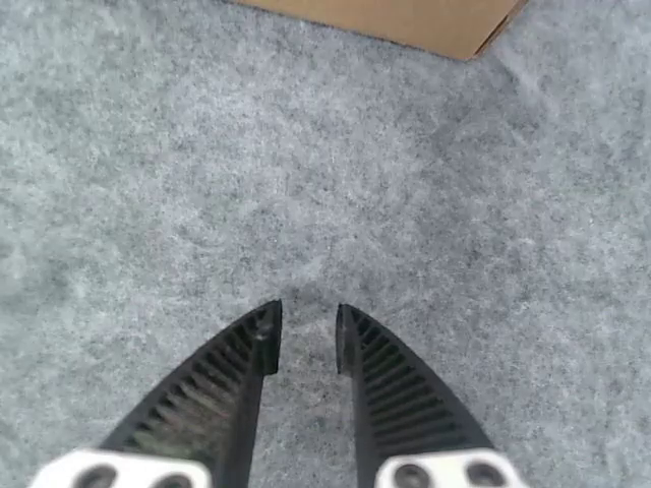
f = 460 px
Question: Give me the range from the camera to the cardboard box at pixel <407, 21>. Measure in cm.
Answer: 14.6

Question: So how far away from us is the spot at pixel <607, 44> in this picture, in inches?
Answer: 6.8

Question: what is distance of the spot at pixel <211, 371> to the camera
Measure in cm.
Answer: 9.7

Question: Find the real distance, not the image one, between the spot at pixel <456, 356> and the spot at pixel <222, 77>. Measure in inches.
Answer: 4.6

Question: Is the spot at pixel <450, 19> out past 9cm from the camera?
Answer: yes

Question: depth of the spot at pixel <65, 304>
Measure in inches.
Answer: 5.1

